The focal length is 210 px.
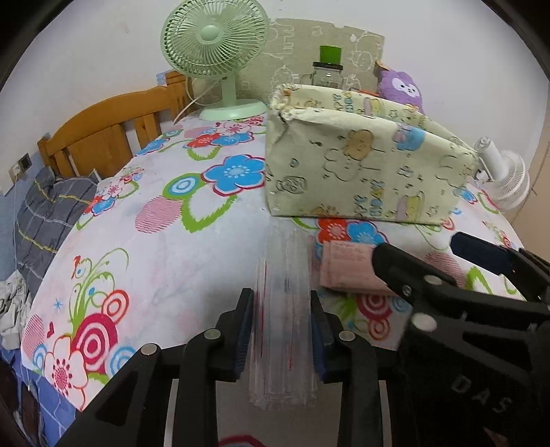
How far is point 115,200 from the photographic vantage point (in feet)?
0.695

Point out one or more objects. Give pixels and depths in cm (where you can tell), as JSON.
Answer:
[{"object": "floral bedsheet", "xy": [172, 241], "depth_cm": 16.9}, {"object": "clear plastic packet", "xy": [284, 309]}]

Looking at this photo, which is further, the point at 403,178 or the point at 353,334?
the point at 403,178

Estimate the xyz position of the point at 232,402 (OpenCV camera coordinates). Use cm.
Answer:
(-2.5, 9.0, 9.1)

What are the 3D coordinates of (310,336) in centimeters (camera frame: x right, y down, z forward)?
(1.5, 4.3, 8.8)

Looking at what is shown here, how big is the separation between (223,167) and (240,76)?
43.5 cm

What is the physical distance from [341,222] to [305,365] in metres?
0.133

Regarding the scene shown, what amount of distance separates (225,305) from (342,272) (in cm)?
8.2

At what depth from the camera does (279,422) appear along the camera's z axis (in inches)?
3.29

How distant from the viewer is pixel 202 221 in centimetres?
18.5

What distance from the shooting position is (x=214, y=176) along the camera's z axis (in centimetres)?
23.7

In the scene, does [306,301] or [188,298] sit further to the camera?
[188,298]

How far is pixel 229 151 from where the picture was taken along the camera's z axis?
0.283 metres

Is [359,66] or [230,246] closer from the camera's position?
[230,246]

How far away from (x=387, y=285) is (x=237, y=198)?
163mm

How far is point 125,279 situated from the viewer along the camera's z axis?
0.140 m

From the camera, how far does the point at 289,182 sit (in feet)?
0.502

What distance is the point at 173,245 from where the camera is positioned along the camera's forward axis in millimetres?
166
